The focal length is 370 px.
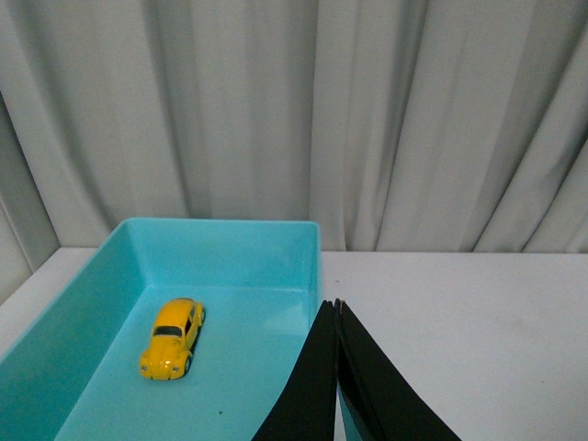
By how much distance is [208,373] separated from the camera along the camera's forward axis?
1.233 ft

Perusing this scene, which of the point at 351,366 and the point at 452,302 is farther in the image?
the point at 452,302

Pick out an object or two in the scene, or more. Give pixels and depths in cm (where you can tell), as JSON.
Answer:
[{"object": "yellow beetle toy", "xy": [172, 337], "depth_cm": 37.8}, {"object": "turquoise bin", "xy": [230, 231]}]

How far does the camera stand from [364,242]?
0.557m

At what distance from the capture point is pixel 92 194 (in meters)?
0.519

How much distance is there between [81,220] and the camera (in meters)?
0.541

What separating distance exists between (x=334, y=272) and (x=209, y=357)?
0.212 m

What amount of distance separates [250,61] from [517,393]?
1.474 feet

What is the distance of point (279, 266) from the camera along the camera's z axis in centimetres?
47.2

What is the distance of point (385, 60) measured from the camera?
403 mm

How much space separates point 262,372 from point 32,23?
1.489 feet

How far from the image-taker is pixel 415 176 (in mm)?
481

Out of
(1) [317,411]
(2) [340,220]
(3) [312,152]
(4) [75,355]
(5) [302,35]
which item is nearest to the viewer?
(1) [317,411]

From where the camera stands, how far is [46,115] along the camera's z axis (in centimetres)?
44.2

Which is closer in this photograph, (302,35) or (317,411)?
(317,411)

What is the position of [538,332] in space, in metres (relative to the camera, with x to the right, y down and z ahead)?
(0.293, 0.127, 0.434)

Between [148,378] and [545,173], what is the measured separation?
21.30 inches

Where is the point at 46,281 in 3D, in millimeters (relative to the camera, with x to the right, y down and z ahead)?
(-344, 77, 505)
